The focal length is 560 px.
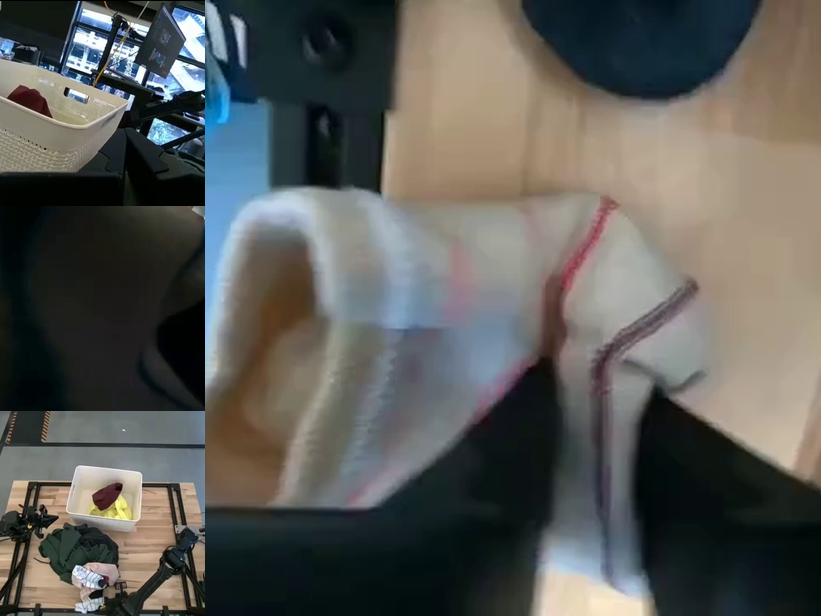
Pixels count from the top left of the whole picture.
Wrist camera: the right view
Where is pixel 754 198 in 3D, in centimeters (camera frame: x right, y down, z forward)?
(4.5, -2.0, 10.1)

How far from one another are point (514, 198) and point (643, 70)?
0.029 m

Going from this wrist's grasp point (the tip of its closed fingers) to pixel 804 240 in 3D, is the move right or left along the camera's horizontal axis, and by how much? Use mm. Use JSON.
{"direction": "right", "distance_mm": 42}

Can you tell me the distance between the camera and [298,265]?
82mm

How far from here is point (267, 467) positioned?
0.288 ft

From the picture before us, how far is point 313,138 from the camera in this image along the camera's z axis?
8.3 centimetres

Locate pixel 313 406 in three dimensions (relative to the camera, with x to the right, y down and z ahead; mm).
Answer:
(-29, 14, 82)

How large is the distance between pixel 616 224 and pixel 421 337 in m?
0.036

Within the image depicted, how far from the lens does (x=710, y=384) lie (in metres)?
0.110

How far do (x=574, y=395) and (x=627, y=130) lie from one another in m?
0.046

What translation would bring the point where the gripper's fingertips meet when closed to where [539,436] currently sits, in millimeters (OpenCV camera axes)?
(-10, -1, -32)

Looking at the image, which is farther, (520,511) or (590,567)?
(590,567)

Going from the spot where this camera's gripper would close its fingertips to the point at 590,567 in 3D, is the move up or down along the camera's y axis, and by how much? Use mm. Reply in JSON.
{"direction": "down", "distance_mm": 27}

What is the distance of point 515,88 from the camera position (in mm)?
92

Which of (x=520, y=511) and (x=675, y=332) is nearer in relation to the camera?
(x=520, y=511)

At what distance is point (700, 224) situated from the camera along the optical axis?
0.334ft

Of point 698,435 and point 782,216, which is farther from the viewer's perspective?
point 782,216

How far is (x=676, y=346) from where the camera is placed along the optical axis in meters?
0.095

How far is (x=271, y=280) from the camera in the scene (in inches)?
3.19

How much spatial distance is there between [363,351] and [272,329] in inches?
0.61

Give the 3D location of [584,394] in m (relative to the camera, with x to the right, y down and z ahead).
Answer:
(0.012, 0.014, 0.092)

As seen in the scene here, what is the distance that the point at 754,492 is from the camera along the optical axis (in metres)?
0.060

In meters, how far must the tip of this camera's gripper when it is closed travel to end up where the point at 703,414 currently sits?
0.025

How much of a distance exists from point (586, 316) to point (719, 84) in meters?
0.045
